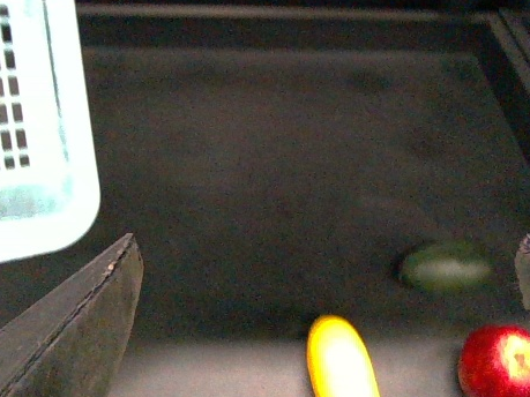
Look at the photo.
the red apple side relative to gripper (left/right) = right
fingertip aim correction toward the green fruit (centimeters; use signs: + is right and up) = +15.9, -27.5
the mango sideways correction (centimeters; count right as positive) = +4.4
